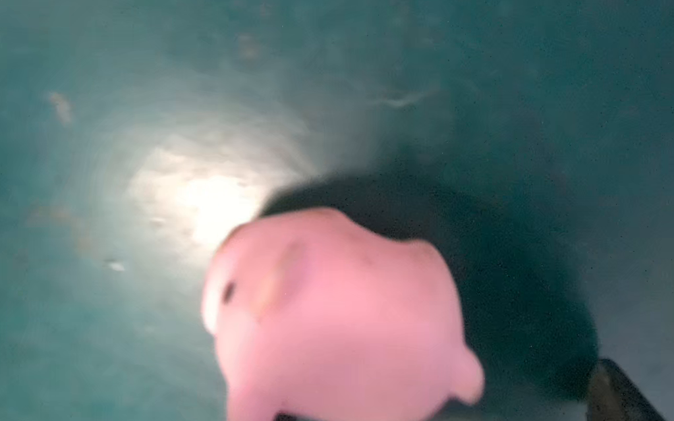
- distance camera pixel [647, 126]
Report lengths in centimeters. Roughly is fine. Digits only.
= 8
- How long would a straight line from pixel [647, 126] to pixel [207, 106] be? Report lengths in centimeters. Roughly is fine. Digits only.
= 9
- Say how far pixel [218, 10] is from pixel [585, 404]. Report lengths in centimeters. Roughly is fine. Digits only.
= 11
